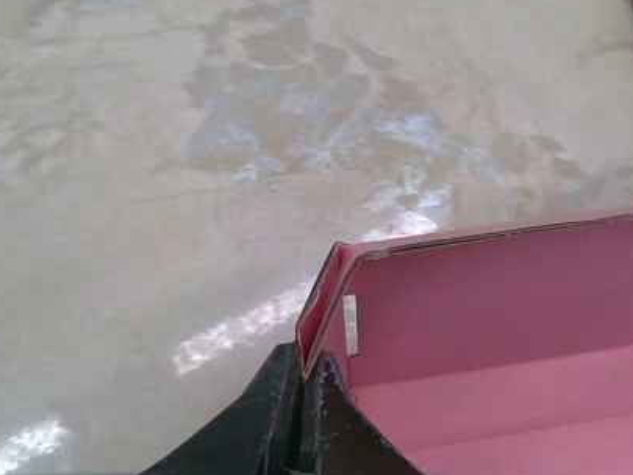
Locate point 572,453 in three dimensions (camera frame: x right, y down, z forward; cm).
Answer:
(8.8, 7.4, 20.2)

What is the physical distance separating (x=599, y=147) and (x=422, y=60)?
8.6 cm

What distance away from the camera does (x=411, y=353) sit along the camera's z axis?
19.1 cm

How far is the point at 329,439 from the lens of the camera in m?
0.09

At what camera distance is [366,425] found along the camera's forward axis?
0.10 meters

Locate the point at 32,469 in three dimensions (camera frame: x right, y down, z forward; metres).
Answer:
(-0.088, 0.072, 0.187)

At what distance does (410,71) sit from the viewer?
258 mm

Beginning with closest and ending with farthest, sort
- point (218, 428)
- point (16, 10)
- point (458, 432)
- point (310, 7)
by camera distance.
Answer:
point (218, 428), point (458, 432), point (16, 10), point (310, 7)

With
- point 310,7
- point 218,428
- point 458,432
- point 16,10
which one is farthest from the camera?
point 310,7

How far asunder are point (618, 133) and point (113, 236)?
216 millimetres

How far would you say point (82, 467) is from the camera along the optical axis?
190 millimetres

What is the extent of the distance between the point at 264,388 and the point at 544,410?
13.1 cm

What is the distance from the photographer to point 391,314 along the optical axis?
169 mm

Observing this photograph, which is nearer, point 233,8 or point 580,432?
point 580,432

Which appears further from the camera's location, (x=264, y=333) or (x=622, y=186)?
(x=622, y=186)

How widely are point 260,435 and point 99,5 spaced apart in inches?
8.23

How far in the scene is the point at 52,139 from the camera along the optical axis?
22.3 cm

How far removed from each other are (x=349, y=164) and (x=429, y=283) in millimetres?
92

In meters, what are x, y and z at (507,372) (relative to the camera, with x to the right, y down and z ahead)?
(0.066, 0.047, 0.207)

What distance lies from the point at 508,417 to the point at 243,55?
170 millimetres

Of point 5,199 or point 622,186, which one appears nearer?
point 5,199

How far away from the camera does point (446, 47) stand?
26.5 cm

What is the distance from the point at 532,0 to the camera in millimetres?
282
